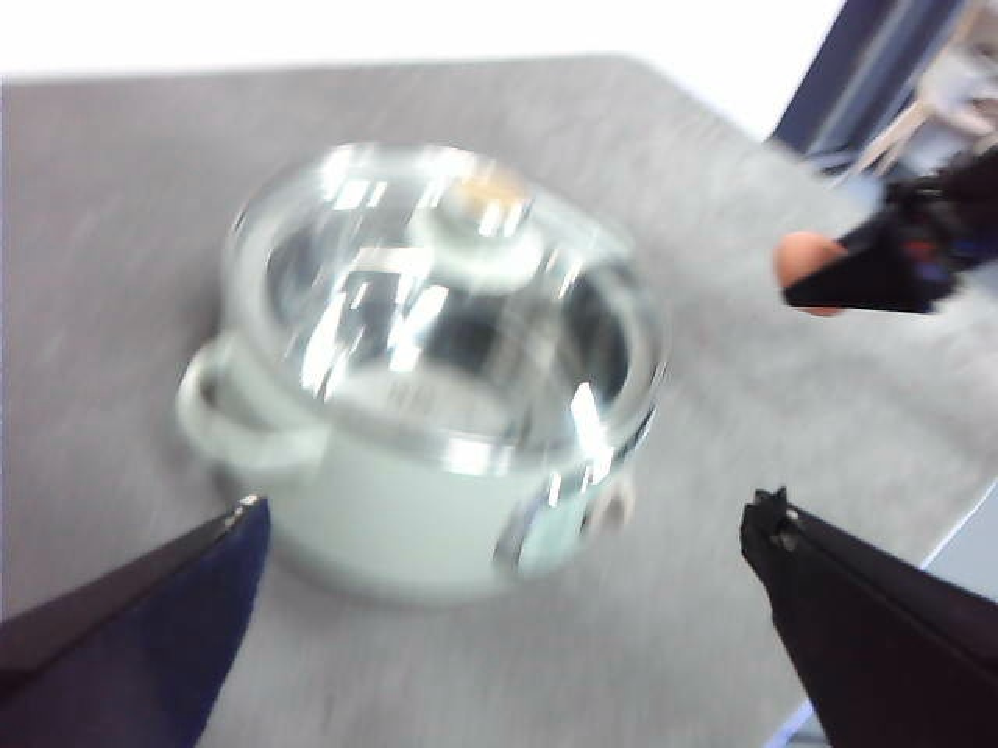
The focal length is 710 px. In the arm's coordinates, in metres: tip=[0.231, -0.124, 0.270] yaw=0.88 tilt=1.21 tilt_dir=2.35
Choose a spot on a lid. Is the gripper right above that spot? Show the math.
Lid: pixel (535, 346)
Going straight down, the gripper lands: below the picture
Gap right in the picture ≈ 0.067 m
Gap up in the picture ≈ 0.298 m
Picture right, in the arm's axes = (cos(yaw), sin(yaw)) = (cos(0.88), sin(0.88)) = (0.637, 0.771)
Picture up, in the arm's axes = (-sin(yaw), cos(yaw)) = (-0.771, 0.637)
Move = gap right × picture right + gap up × picture up = 0.067 × (0.637, 0.771) + 0.298 × (-0.771, 0.637) = (-0.187, 0.241) m
Goal = tip + move = (0.231, -0.124) + (-0.187, 0.241) = (0.044, 0.117) m
Length of the move = √((-0.187)² + 0.241²) = 0.305 m
Lined up (within 0.02 m)? 0.305 ≥ 0.02, so no
